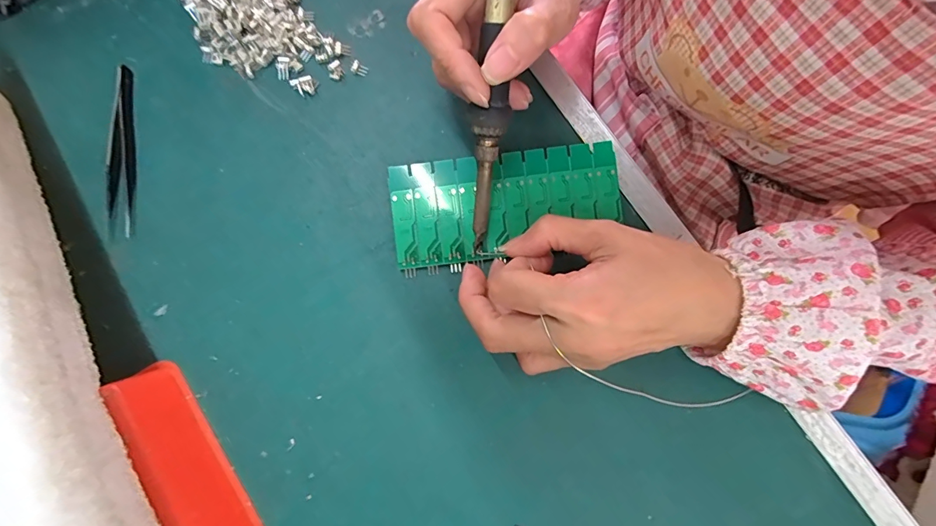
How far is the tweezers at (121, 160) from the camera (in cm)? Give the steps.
Opposite edges: (124, 65), (124, 235)
Physical size parallel to the image plane ≈ 11.0 cm
Size in pixels = 235 − 65 = 170 px
Focal length ≈ 420 px
Depth = focal length × physical size ÷ size in pixels = 420 × 11.0 ÷ 170 = 27.2 cm
